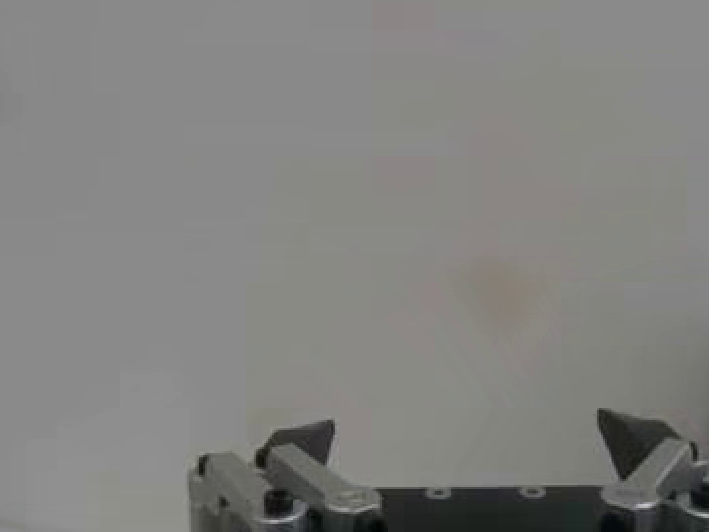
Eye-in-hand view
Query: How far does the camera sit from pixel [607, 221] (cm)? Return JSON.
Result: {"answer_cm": 64.3}
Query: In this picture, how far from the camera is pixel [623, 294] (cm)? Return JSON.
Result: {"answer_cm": 64.2}
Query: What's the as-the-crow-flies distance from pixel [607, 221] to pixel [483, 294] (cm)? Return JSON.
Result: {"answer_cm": 15.1}
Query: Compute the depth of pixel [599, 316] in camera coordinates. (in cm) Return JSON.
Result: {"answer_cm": 64.1}
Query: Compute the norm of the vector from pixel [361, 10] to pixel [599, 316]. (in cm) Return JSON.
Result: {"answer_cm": 38.7}
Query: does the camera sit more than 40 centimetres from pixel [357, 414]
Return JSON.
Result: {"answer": true}
